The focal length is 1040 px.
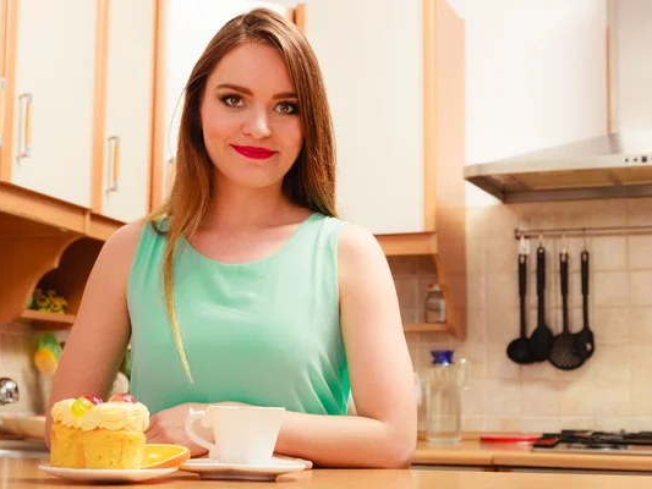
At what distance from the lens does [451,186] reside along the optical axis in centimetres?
325

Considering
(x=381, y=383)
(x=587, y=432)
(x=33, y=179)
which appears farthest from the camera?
(x=587, y=432)

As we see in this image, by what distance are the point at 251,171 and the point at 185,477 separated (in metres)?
0.47

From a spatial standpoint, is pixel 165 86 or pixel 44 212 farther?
pixel 165 86

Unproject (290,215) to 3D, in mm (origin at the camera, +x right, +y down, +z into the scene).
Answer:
(-49, -39, 1422)

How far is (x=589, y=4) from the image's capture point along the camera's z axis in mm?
3331

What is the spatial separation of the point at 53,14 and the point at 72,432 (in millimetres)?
1838

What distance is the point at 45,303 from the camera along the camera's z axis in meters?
2.94

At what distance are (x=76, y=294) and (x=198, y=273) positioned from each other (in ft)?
5.98

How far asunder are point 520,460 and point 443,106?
1121 millimetres

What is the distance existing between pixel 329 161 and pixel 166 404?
390 mm

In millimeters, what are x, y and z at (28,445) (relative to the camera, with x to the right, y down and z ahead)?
(-763, 516, 2669)

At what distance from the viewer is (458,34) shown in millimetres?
3386

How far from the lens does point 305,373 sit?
127cm

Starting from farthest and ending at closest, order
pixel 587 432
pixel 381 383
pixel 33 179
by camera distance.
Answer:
pixel 587 432 → pixel 33 179 → pixel 381 383

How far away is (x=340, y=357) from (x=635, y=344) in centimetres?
209

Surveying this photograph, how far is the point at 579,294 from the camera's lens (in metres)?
3.26

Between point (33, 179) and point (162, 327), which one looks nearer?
point (162, 327)

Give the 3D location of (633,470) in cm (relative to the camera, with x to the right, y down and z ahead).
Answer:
(76, 56, 255)

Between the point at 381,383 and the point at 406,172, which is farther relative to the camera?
the point at 406,172

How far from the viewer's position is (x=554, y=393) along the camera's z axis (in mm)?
3249

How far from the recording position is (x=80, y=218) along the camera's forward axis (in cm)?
270

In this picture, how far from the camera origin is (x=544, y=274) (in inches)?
129
